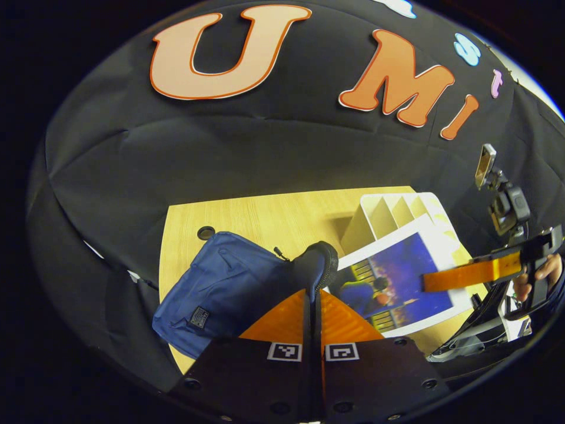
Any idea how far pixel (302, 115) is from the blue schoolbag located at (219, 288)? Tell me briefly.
approx 19.8 inches
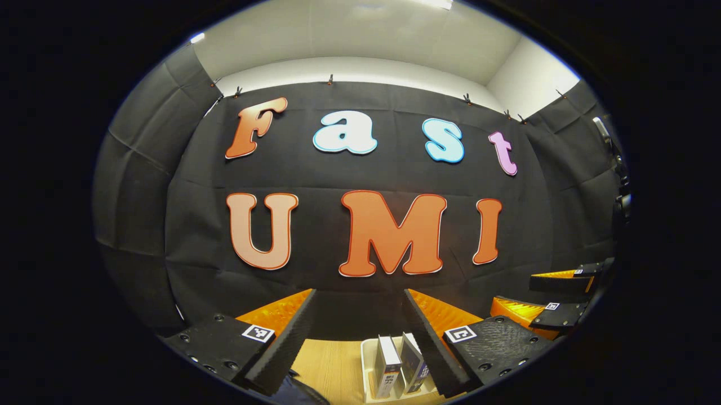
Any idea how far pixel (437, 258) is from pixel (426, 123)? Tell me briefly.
approx 24.2 inches
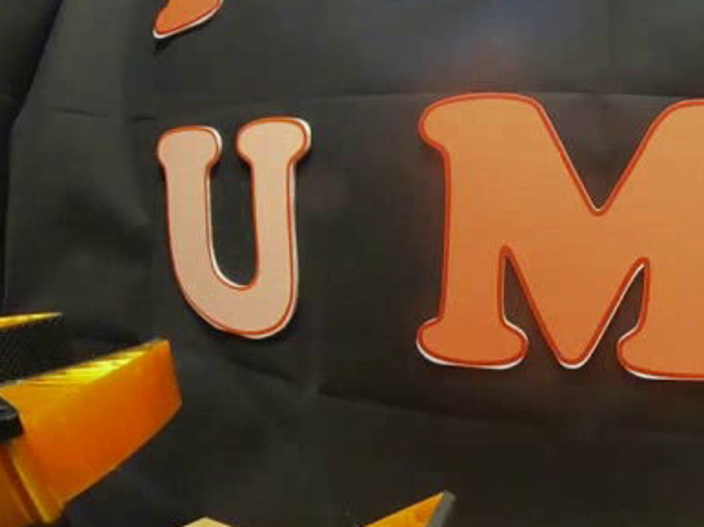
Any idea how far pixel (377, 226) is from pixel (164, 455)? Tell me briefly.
approx 23.1 inches
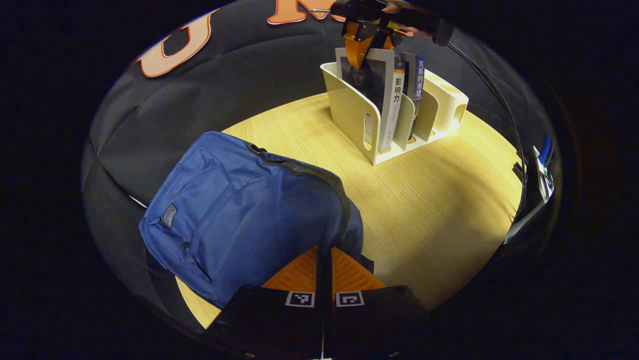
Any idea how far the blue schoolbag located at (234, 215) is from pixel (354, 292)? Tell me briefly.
approx 8.4 inches
